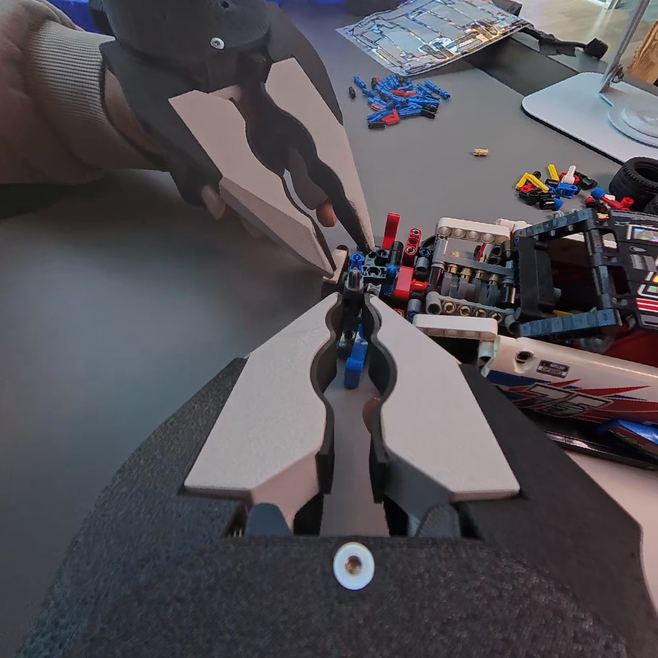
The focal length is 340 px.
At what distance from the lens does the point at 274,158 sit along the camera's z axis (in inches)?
7.76

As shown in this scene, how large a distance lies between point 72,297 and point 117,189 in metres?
0.10

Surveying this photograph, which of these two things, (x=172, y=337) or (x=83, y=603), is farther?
(x=172, y=337)

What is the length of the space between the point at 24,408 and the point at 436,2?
62.2 centimetres

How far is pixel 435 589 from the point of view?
0.151 ft

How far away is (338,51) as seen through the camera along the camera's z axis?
1.363 ft

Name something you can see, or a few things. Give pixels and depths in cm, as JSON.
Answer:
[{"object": "sticker sheet", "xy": [433, 27], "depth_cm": 41.7}]

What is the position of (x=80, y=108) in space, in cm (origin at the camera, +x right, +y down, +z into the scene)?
(-14.4, -12.9, 21.3)

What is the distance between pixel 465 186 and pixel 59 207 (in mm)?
307

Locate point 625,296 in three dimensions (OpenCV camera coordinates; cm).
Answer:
(12.0, -1.3, 12.8)

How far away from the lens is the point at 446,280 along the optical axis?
178 millimetres

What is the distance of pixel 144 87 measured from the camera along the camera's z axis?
153 mm

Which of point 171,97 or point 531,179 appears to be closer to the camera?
point 171,97

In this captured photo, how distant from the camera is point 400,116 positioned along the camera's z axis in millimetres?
331

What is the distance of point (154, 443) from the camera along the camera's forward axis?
0.07 m

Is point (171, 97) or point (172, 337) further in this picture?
point (172, 337)

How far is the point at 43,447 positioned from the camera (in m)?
0.17

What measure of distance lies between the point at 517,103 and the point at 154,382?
0.44 meters
